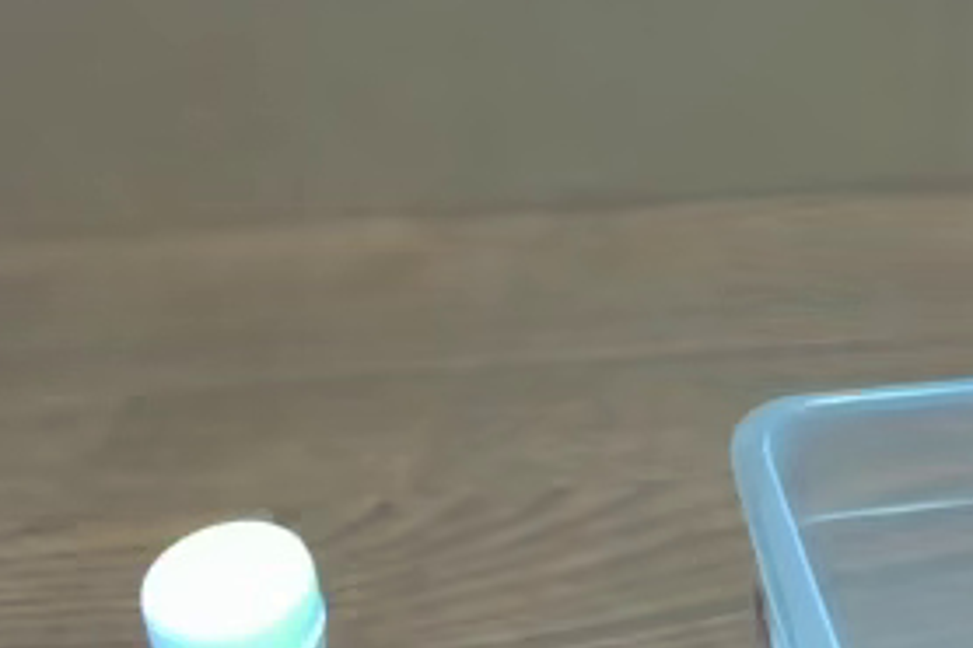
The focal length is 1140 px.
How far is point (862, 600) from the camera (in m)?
0.296
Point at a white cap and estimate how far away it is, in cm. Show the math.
Pixel: (229, 593)
Edges: (153, 639), (319, 597)
Apparent span = √((319 − 153)² + (639 − 597)²) = 171 px
Actual span ≈ 2.8 cm
Depth = focal length × actual span / apparent span = 1140 × 2.8 / 171 = 18.7 cm
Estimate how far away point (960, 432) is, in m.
0.272
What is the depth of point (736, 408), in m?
0.446
